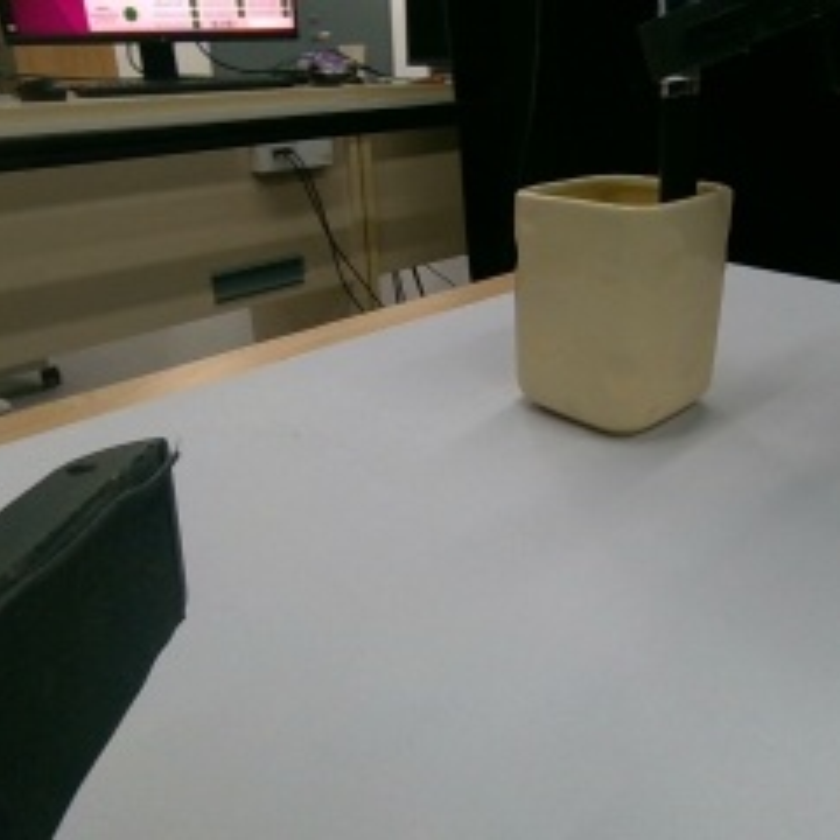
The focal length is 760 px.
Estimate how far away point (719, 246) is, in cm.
34.6
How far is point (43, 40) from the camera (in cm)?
147.9
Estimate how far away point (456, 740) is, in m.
0.202
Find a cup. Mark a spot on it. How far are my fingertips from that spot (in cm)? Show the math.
Where the fingertips would meet: at (528, 464), depth: about 11.2 cm
Cup: at (621, 267), depth: about 32.2 cm
Ahead = object depth - fingertip depth = 32.2 - 11.2 = 21.0 cm
Right of the fingertips: about 6.0 cm
Down from the fingertips: about -7.1 cm
Straight-line distance = sqrt(ahead^2 + right^2 + down^2) = sqrt(21.0^2 + 6.0^2 + (-7.1)^2) = 23.0 cm
